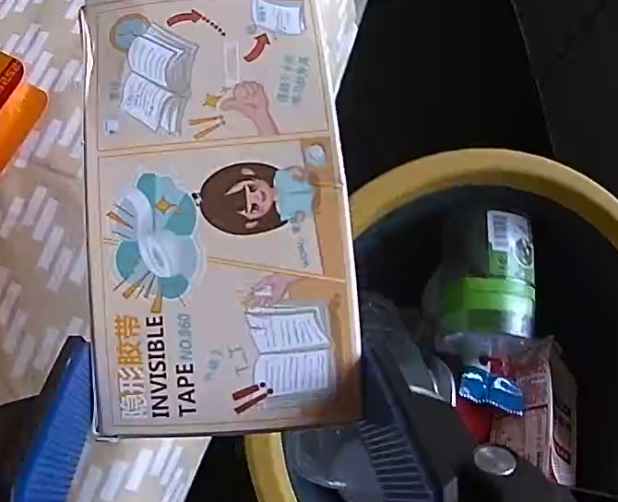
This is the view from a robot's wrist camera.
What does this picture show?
It shows a gripper with a printed tape box between its jaws, beside a yellow-rimmed bin containing packaging and plastic.
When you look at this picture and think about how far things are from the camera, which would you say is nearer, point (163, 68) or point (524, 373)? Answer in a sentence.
Point (163, 68) is in front.
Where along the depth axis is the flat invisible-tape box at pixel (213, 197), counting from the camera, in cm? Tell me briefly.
11.7cm.
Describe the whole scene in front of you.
My gripper's jaws are around an illustrated cardboard box labelled as invisible tape. To the right is a round bin with a yellow rim, holding discarded wrappers and clear plastic. On the left is a pale surface with a white dashed pattern, with part of an orange object at the edge.
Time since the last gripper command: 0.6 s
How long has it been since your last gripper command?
It has been 0.6 s since my last gripper command.
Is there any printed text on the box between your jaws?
Yes, there is.
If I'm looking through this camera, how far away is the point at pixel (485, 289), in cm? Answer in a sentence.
Its depth is about 27.1cm.
